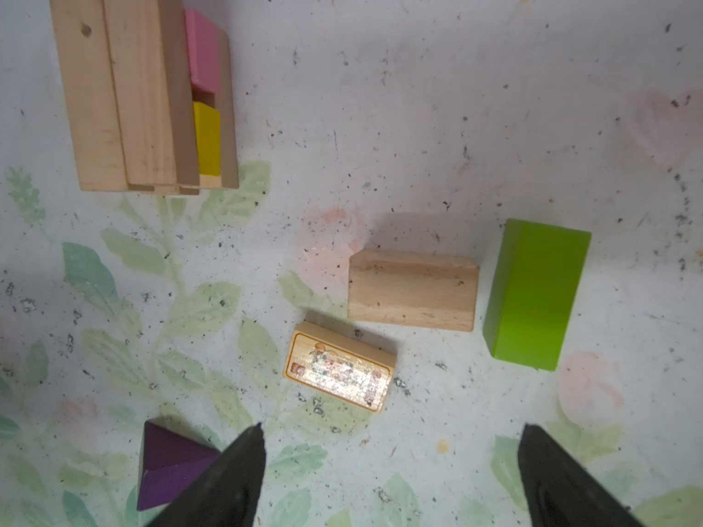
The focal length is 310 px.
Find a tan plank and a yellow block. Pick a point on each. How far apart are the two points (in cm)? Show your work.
Tan plank: pixel (405, 288), depth ~ 14.5 cm
Yellow block: pixel (206, 113), depth ~ 14.6 cm
Offset in the image plane ~ 12.1 cm
Depth offset = 14.6 - 14.5 = 0.1 cm
Straight-line distance = sqrt(offset in the image plane**2 + depth offset**2) = sqrt(12.1**2 + 0.1**2) = 12.1 cm
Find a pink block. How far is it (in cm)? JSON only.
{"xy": [203, 40], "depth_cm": 14.1}
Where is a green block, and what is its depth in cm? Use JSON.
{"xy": [543, 251], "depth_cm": 13.4}
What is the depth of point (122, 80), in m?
0.127
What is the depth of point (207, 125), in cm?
14.8
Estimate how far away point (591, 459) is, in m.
0.177
